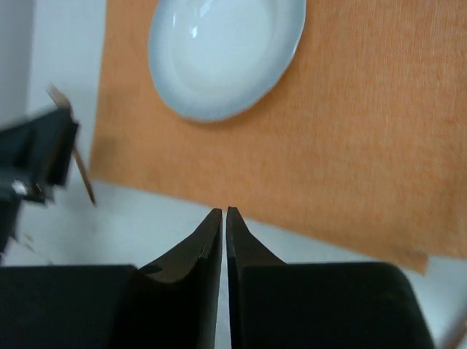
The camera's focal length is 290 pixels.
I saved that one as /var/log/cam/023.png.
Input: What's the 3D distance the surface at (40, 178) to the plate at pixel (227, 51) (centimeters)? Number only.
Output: 22.1
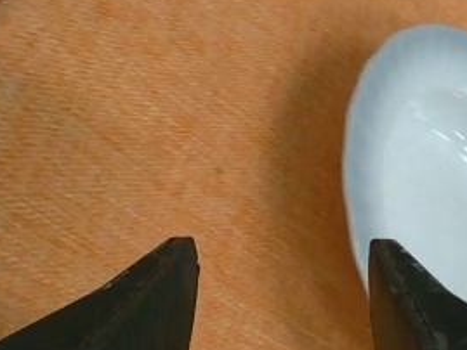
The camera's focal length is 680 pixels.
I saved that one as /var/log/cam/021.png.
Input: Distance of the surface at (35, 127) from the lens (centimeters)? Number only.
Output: 20.8
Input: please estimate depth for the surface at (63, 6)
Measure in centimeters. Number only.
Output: 22.1
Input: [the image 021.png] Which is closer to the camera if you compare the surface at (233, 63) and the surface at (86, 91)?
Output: surface at (86, 91)
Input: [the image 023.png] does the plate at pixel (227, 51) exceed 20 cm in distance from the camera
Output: yes
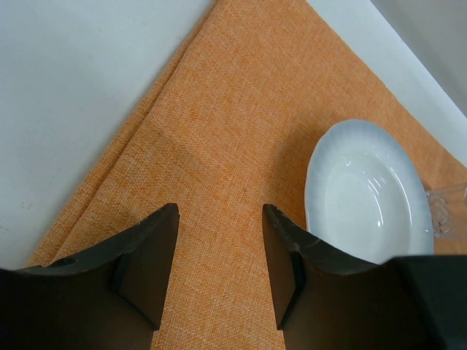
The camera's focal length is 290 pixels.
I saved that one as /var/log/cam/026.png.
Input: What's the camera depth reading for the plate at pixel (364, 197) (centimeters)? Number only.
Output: 29.0
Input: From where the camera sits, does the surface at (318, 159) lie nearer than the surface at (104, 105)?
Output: no
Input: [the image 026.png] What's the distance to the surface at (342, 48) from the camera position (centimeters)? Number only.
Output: 32.2
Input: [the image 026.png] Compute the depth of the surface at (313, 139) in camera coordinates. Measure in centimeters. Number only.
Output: 27.7
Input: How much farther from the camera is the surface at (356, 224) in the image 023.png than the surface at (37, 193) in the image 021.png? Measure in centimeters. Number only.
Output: 3.8
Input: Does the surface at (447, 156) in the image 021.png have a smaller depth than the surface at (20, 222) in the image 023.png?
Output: yes
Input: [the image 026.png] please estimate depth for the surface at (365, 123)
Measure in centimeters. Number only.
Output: 27.2
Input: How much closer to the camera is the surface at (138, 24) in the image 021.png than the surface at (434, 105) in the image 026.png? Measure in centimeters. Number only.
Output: 20.1
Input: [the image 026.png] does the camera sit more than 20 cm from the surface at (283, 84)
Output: yes
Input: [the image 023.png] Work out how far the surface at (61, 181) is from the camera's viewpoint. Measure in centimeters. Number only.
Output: 31.0
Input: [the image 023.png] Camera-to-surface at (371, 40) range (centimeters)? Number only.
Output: 23.5
